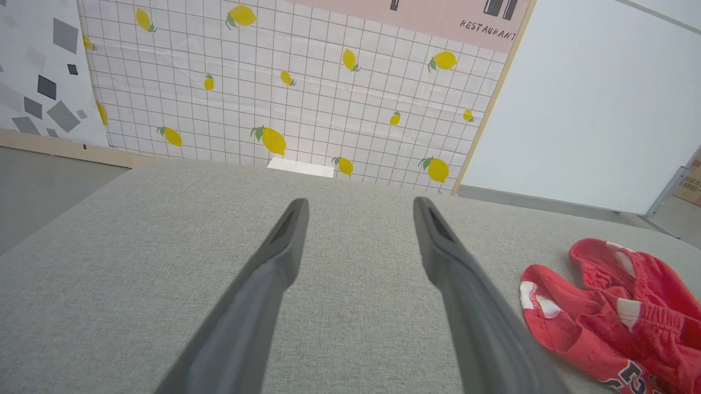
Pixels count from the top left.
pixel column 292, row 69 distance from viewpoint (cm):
79.6
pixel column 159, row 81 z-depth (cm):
80.7
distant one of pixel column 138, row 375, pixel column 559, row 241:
pixel column 559, row 241
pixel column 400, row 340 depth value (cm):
21.1
